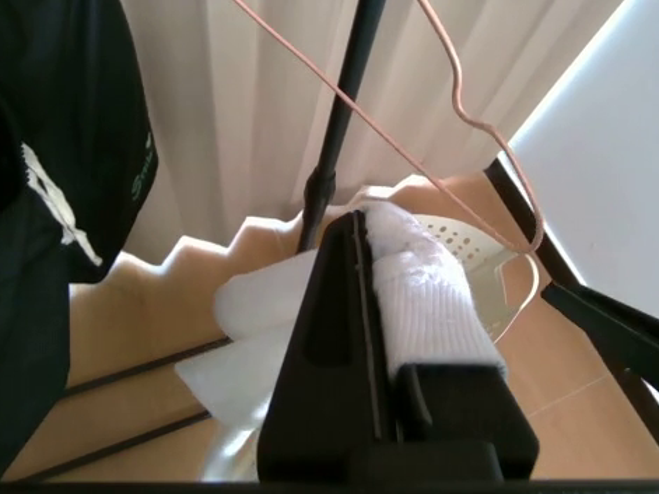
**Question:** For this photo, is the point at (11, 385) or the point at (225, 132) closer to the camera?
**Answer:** the point at (11, 385)

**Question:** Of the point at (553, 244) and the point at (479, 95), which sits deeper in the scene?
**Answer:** the point at (553, 244)

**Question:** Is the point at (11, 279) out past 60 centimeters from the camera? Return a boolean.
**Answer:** false

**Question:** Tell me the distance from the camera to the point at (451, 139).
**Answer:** 142.8 centimeters

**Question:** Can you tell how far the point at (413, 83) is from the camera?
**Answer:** 110.9 centimeters

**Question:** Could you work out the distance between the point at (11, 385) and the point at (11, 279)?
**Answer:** 13.6 centimeters

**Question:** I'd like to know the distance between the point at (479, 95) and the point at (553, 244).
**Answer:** 60.2 centimeters

